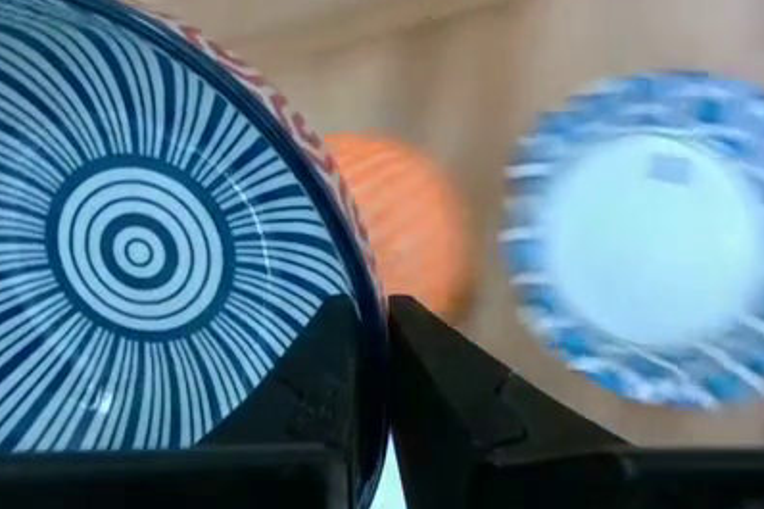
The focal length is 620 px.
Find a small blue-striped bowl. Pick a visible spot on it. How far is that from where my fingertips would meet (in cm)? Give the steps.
Where the fingertips would meet: at (373, 326), depth ≈ 11.0 cm
Small blue-striped bowl: at (682, 246), depth ≈ 37.1 cm
Forward = object depth - fingertip depth = 37.1 - 11.0 = 26.1 cm
Right of the fingertips ≈ 21.0 cm
Down from the fingertips ≈ -0.1 cm
Straight-line distance = √(forward² + right² + down²) = √(26.1² + 21.0² + (-0.1)²) = 33.5 cm
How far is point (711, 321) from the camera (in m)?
0.365
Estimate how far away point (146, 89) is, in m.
0.120
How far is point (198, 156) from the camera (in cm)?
12.7
